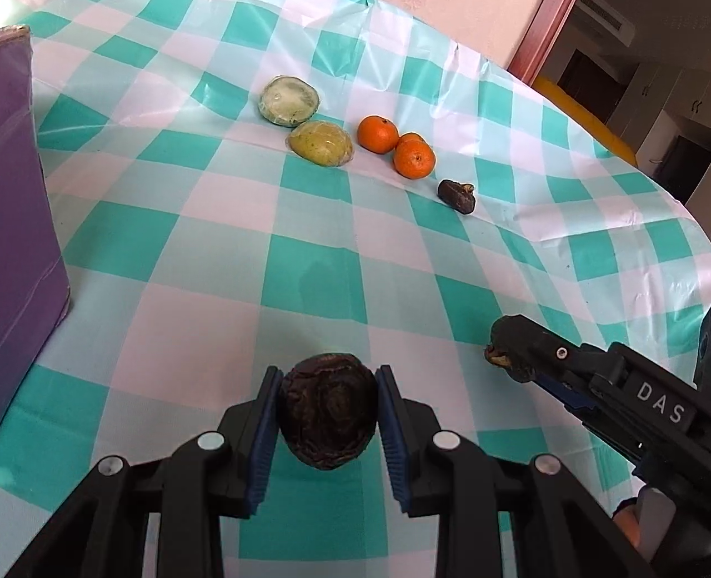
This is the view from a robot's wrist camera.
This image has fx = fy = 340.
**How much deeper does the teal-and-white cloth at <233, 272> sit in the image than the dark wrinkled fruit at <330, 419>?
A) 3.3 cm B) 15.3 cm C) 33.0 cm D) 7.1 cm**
D

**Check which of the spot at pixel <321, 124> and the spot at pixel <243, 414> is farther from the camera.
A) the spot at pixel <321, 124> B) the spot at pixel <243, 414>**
A

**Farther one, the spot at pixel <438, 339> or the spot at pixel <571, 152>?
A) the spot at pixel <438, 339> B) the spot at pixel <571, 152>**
B

